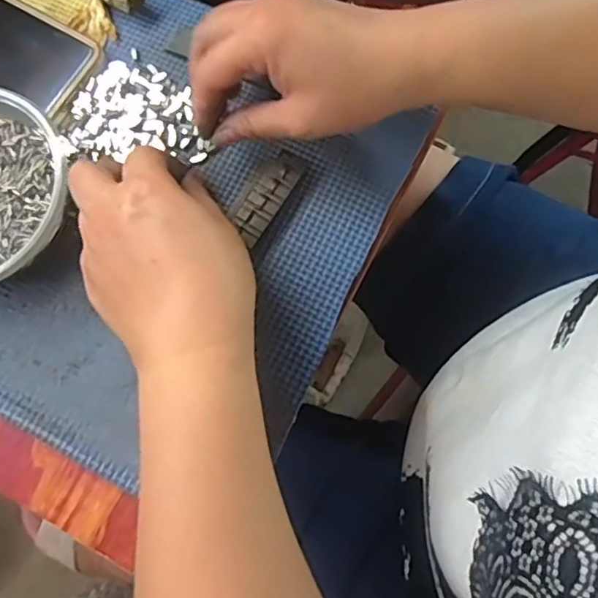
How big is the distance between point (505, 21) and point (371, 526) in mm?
332

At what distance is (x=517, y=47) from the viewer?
284 millimetres

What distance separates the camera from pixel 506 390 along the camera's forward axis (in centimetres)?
29.8

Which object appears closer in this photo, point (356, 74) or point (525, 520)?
point (525, 520)

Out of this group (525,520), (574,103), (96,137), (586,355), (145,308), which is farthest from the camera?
(96,137)

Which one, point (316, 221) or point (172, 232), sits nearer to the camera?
point (172, 232)

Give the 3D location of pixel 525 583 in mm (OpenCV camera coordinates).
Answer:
(71, 89, 193)

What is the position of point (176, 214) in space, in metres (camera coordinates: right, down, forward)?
(-0.055, -0.039, 0.262)

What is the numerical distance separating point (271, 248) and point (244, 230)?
0.020 metres

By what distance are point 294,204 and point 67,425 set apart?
173mm

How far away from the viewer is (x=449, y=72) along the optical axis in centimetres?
28.3

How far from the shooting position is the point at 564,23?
0.278 m

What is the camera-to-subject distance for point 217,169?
0.346 m

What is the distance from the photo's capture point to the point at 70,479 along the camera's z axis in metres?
0.325

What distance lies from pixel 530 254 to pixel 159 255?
306 millimetres

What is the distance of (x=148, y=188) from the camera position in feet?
0.867

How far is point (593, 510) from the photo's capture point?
0.612ft

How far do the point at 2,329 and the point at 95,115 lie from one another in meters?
0.137

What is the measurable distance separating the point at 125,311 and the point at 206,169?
4.66 inches

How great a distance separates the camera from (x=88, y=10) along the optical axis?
37.0cm

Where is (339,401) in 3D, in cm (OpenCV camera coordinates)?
(7.3, 18.1, 107.1)

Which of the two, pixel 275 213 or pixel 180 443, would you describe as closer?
pixel 180 443

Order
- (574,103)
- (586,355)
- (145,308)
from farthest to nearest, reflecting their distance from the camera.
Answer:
(574,103), (145,308), (586,355)
